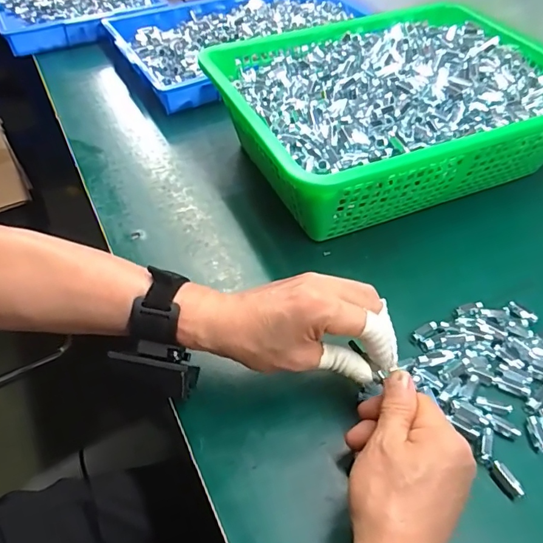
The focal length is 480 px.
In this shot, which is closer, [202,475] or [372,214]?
[202,475]

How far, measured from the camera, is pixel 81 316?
356mm

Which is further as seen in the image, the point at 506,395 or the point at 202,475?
the point at 506,395

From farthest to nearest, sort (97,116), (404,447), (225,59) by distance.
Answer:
(97,116), (225,59), (404,447)

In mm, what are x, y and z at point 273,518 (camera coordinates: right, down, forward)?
(2, 180, 340)

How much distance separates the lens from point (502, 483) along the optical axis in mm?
350

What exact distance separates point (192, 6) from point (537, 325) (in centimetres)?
79.4

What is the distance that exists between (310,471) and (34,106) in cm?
185.6

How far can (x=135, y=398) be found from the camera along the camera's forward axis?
121.9cm

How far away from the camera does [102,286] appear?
1.162 feet

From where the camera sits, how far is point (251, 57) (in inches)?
24.43

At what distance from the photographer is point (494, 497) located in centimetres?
35.2

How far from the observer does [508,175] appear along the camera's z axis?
571mm

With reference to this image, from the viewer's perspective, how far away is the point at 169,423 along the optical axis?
1163 mm

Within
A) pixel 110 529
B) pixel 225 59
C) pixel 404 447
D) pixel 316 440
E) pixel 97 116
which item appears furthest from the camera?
pixel 97 116

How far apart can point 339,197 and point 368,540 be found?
29.3 cm

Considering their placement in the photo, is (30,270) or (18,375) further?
(18,375)

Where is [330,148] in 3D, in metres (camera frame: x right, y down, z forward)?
(0.058, -0.120, 0.481)

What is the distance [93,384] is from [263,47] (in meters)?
0.966

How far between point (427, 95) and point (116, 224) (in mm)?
382

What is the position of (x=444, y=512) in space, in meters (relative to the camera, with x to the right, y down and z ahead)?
(0.105, 0.146, 0.283)

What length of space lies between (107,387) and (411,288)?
0.994 m

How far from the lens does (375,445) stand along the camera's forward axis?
1.000ft
